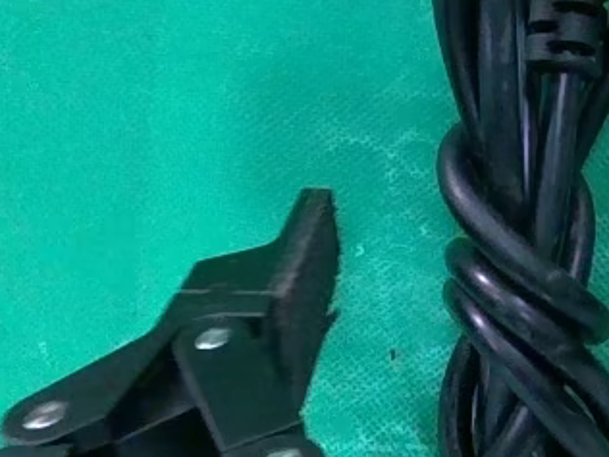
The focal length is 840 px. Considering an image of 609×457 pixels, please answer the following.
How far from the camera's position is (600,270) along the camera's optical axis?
16.5cm

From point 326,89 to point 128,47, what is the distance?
0.049 metres

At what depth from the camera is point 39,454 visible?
0.103 meters

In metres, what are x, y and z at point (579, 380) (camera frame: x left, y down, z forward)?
(-0.046, 0.026, 0.137)

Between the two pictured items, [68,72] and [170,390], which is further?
[68,72]

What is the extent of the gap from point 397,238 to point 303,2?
5.4 cm

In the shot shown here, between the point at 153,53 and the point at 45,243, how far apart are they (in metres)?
0.055

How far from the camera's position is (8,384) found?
230 millimetres

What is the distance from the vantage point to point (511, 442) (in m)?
0.143

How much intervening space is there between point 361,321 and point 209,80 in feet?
0.208

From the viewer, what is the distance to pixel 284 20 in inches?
7.28

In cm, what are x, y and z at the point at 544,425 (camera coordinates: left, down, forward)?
(-4.1, 3.4, 13.9)

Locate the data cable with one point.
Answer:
(530, 280)

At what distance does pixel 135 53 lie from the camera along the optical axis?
201mm

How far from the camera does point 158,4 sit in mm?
196

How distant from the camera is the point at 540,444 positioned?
0.144 meters

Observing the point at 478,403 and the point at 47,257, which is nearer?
the point at 478,403

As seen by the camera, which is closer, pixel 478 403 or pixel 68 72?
pixel 478 403
